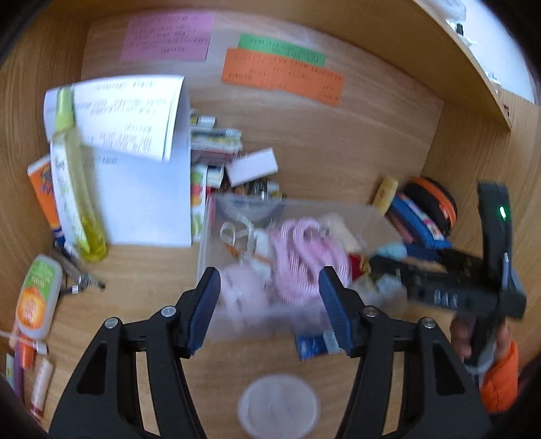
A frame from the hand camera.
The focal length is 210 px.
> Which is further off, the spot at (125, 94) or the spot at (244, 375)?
The spot at (244, 375)
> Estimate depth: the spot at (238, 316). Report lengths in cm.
13.4cm
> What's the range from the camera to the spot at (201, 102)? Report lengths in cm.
27.8cm
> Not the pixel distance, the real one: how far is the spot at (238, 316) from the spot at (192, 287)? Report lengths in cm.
11.0cm
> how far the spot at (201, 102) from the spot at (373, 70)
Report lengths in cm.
32.3cm
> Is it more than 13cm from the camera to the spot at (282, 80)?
Yes
